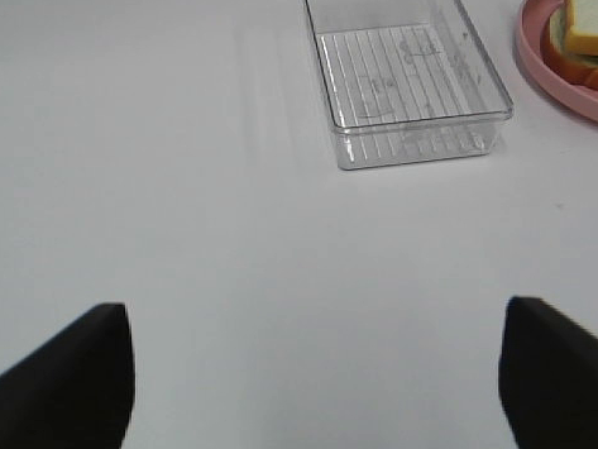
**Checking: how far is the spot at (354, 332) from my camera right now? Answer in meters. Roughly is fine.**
About 0.40 meters.

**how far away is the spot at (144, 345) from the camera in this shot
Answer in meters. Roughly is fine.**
I'd say 0.39 meters.

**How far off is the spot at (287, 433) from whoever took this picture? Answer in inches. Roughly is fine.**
The camera is 14 inches from the spot at (287, 433).

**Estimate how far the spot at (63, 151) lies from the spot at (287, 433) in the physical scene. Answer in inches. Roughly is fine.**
Roughly 11 inches.

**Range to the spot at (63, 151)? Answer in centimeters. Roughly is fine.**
The spot at (63, 151) sits about 49 centimeters away.

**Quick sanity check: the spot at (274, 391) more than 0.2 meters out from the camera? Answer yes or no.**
yes

